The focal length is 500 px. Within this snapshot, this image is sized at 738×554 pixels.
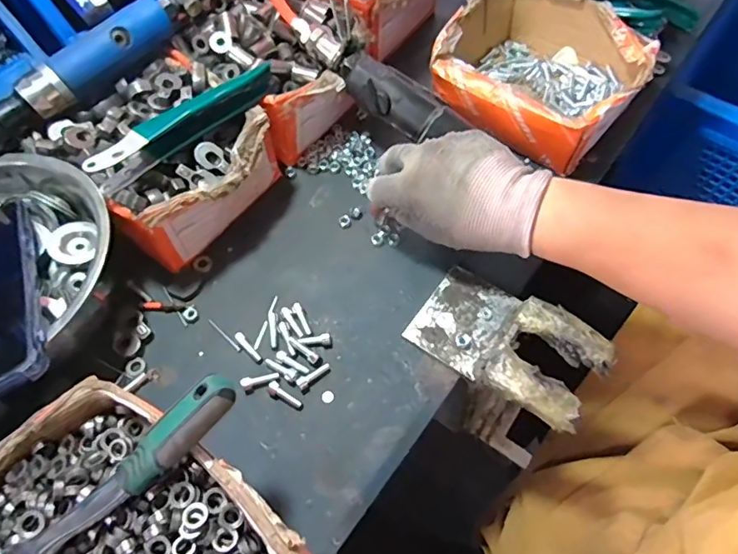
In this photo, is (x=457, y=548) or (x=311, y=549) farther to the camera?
(x=457, y=548)

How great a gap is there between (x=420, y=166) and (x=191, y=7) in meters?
0.249

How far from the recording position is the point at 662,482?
0.374 m

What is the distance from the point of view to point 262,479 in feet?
1.080

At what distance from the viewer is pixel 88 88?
0.389 m

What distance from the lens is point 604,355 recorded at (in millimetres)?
332

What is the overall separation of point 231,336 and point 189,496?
0.134m

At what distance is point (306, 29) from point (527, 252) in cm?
25.7

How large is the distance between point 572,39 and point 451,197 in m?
0.276

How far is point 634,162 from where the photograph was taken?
734 mm

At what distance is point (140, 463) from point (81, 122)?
28.2 centimetres

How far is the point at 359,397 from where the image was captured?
35.6cm

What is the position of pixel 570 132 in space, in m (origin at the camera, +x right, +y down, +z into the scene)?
(0.162, -0.116, 0.394)

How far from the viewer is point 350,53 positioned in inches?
16.19

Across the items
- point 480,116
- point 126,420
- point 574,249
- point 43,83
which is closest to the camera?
point 126,420

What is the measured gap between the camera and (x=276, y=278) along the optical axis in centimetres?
40.4

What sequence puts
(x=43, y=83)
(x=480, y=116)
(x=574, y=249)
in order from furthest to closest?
(x=480, y=116) → (x=43, y=83) → (x=574, y=249)

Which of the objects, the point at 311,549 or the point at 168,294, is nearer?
the point at 311,549

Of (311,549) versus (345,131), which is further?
(345,131)

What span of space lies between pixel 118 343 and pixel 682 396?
0.465m

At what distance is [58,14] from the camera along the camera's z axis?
0.424 meters

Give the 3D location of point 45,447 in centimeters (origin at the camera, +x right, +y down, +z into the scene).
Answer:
(-18.0, 9.4, 28.6)

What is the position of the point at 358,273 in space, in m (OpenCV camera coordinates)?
(-0.008, -0.003, 0.405)
